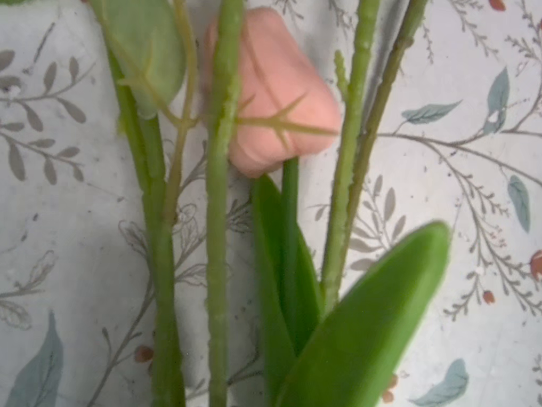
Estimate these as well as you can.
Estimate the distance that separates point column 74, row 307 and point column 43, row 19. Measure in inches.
3.1
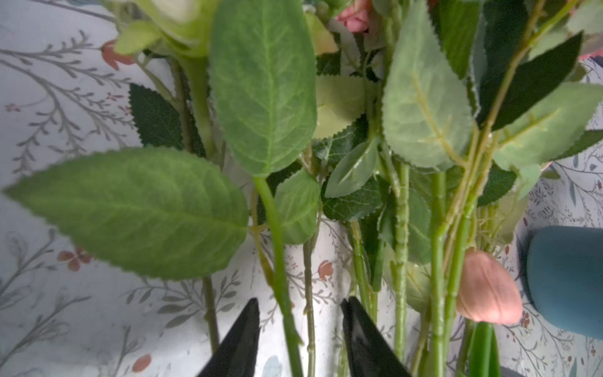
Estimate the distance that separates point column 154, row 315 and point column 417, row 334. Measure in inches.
7.1
